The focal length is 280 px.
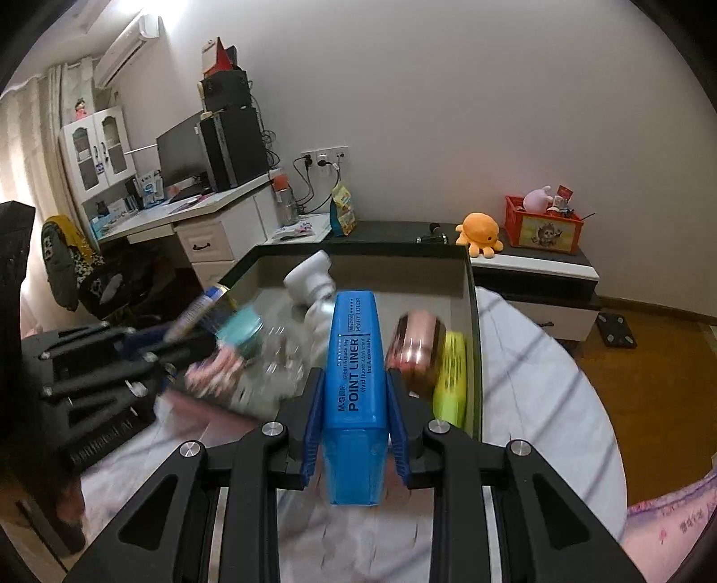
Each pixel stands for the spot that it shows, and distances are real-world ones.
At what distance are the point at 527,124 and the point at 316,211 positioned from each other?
112.5 centimetres

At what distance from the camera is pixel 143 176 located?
1535mm

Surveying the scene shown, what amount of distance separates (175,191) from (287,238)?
111.0cm

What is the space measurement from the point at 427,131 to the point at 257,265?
3.374 feet

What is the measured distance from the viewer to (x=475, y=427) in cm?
13.4

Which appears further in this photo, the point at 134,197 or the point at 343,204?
the point at 134,197

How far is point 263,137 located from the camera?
1.185 m

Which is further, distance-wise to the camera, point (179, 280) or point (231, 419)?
point (179, 280)

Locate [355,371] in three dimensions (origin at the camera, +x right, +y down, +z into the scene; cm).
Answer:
(0.1, 2.6, 10.8)

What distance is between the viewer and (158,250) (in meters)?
1.954

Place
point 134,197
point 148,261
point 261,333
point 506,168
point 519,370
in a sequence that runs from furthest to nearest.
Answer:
point 134,197 > point 148,261 > point 506,168 > point 261,333 > point 519,370

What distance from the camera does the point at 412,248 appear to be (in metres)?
0.305

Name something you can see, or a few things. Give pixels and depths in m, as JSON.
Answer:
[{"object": "green box", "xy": [473, 314], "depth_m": 0.206}, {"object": "striped bedspread", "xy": [537, 381], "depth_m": 0.195}, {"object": "blue highlighter", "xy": [353, 358], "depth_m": 0.112}]

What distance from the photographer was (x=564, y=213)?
2.840ft

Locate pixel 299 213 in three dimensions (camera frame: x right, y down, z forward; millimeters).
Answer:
(-285, -500, 1401)

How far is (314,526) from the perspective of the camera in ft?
0.459

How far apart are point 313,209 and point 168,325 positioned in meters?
1.334

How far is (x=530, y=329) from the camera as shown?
0.798ft
